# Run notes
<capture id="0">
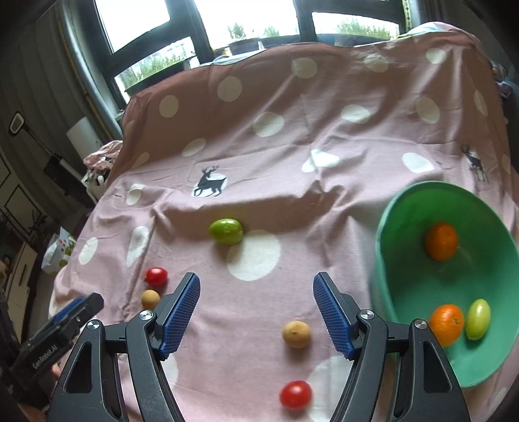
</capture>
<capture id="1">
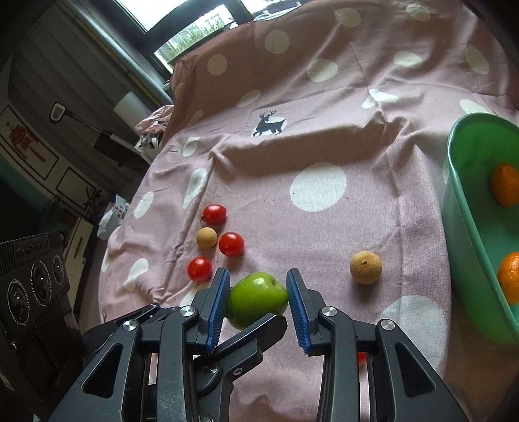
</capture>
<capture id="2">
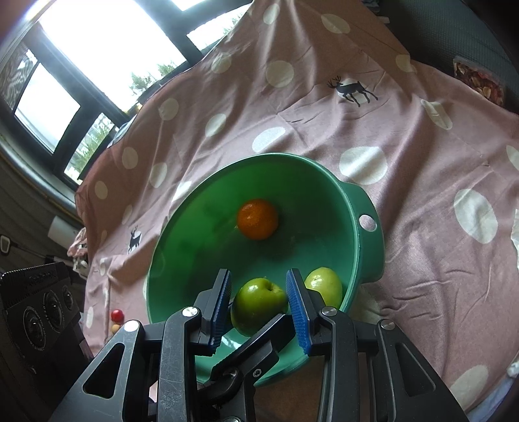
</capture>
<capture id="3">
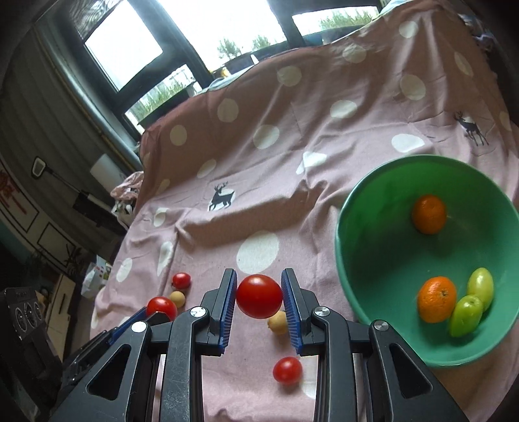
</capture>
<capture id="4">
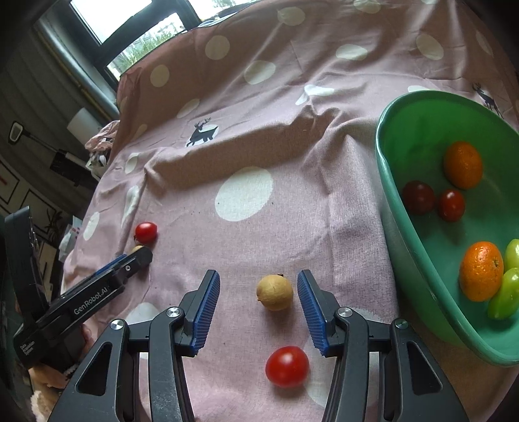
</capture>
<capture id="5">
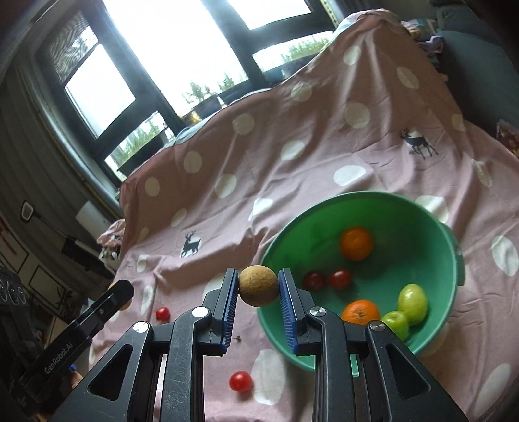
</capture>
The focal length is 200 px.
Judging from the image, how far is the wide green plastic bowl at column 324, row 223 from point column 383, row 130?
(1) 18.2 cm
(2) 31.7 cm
2

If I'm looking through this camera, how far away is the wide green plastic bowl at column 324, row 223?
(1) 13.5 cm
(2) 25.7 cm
2

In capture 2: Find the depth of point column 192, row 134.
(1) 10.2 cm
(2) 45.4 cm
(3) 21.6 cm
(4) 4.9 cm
2

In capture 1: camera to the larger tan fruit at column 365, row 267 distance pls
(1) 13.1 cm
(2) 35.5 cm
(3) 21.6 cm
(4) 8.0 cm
1

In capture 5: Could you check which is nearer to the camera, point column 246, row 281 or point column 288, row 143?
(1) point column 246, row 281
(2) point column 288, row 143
1

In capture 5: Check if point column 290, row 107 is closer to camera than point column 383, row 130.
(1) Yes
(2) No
2

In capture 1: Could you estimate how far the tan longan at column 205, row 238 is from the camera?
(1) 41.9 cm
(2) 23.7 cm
2

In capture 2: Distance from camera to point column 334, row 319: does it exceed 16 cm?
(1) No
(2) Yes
1

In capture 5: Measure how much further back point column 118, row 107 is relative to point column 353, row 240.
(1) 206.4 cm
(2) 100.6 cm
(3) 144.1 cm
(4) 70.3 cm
4

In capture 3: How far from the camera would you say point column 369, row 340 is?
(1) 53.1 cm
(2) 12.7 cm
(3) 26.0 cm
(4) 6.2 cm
4

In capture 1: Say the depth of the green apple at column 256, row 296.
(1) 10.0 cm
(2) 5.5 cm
1

